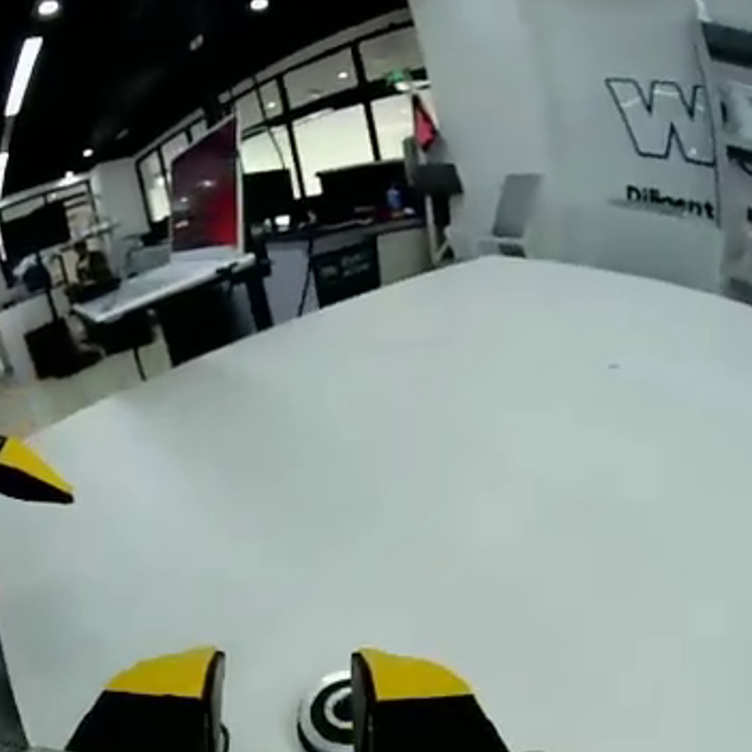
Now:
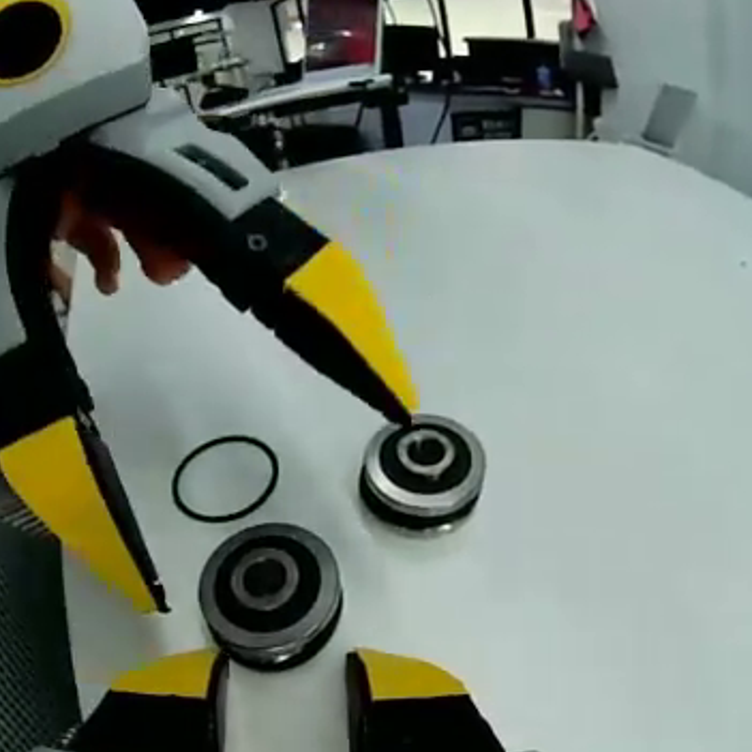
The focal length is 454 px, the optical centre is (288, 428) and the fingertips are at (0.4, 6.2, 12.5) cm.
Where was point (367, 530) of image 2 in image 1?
out of view
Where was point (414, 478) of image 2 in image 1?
[343, 733]
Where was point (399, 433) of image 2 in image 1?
[322, 694]
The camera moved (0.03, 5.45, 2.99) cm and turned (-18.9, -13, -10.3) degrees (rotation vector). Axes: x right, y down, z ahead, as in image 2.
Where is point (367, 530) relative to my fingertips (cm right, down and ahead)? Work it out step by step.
In image 1: out of view, so can't triangulate
Estimated depth ≈ 15.2 cm
Right of the camera = (x - centre x) · depth / focal length = (367 - 288) · 15.2 / 454 = 2.6 cm
Down from the camera = (y - centre y) · depth / focal length = (530 - 428) · 15.2 / 454 = 3.4 cm
From the fingertips = (right, down, depth) - fingertips = (2.6, 3.4, 15.2) - (0.4, 6.2, 12.5) = (2.2, -2.8, 2.7) cm
Between the fingers? no
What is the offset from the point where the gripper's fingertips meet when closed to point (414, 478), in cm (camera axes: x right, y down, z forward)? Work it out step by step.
In image 1: (343, 733)
Lens distortion: too large to triangulate
Estimated depth ≈ 14.2 cm
Right of the camera ≈ 4.1 cm
Down from the camera ≈ 1.6 cm
From the fingertips = (right, down, depth) - fingertips = (4.1, 1.6, 14.2) - (0.4, 6.2, 12.5) = (3.7, -4.6, 1.7) cm
Between the fingers? no
